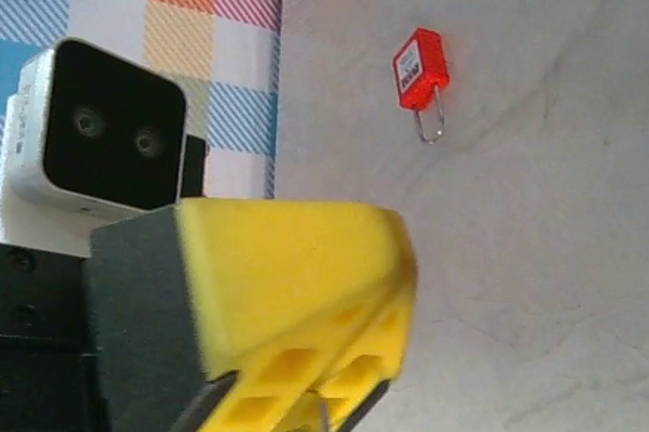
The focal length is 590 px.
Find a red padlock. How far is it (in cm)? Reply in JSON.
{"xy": [422, 76], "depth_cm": 42.4}
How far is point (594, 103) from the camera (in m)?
0.312
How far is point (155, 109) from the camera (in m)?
0.169
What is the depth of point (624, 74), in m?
0.296
